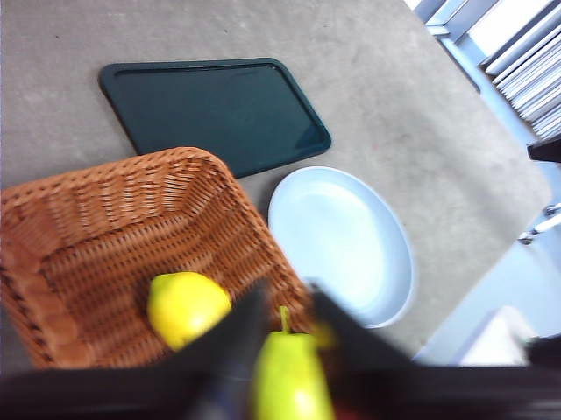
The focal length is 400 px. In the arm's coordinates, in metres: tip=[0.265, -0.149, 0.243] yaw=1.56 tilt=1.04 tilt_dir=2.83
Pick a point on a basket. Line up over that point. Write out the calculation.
Basket: pixel (88, 220)
Going straight down, the gripper lands at: (148, 404)
Offset right in the picture ≈ -0.078 m
Offset up in the picture ≈ 0.125 m
Picture right, in the arm's axes = (cos(yaw), sin(yaw)) = (cos(1.56), sin(1.56)) = (0.011, 1.000)
Picture up, in the arm's axes = (-sin(yaw), cos(yaw)) = (-1.000, 0.011)
Move = offset right × picture right + offset up × picture up = -0.078 × (0.011, 1.000) + 0.125 × (-1.000, 0.011) = (-0.126, -0.077) m
Target = tip + move = (0.265, -0.149) + (-0.126, -0.077) = (0.139, -0.226) m
Length of the move = √((-0.126)² + (-0.077)²) = 0.148 m
Lined up to begin with (within 0.02 m)? 0.148 ≥ 0.02, so no
